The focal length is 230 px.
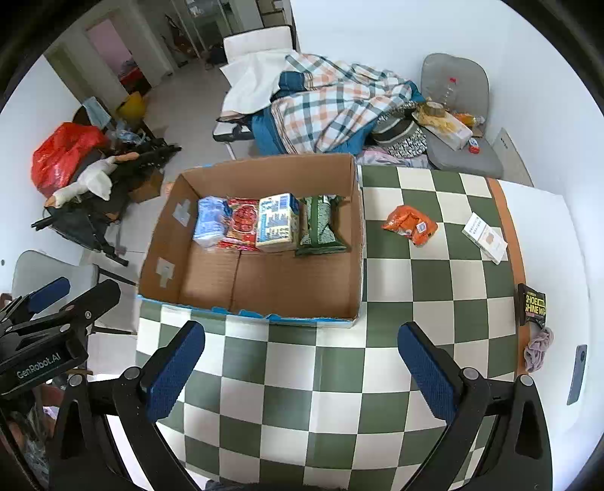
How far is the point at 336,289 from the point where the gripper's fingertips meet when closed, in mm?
236

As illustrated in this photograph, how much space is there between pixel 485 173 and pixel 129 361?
2.161m

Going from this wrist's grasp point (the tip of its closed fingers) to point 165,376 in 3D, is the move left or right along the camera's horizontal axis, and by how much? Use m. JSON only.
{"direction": "left", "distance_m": 0.052}

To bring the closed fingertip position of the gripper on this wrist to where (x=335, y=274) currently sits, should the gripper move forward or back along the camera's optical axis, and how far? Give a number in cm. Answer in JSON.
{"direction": "forward", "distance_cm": 23.9}

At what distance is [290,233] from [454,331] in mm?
316

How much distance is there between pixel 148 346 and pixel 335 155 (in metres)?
0.503

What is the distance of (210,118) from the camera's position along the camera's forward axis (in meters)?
1.757

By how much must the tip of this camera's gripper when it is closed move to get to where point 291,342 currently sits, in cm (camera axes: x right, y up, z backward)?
(-1.4, -10.0, -22.1)

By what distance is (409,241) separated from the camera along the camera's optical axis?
0.376m

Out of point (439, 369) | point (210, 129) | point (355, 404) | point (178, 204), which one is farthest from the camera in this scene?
point (210, 129)

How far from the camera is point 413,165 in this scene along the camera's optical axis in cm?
86.3

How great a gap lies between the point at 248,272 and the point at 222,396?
0.742 feet

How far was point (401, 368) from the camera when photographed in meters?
0.307

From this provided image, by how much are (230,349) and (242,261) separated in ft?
0.514

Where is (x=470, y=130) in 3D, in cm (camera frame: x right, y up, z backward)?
(73.1, 53.4, -69.0)

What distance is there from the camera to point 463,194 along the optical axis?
388mm

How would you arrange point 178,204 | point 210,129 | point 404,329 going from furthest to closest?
point 210,129
point 178,204
point 404,329

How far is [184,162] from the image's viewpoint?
158.4 centimetres

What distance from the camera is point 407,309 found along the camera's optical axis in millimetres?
338

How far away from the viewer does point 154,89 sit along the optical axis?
2.558 meters

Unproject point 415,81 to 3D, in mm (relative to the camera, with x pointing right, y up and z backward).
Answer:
(538, 815, -764)

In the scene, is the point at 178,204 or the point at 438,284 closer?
the point at 438,284

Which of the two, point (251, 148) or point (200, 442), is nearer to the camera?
point (200, 442)

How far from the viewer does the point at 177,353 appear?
3.19 inches

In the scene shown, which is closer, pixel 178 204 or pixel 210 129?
pixel 178 204

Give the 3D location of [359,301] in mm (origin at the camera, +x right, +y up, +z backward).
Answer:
(65, -50, -244)

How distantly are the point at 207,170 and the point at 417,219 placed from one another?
371 mm
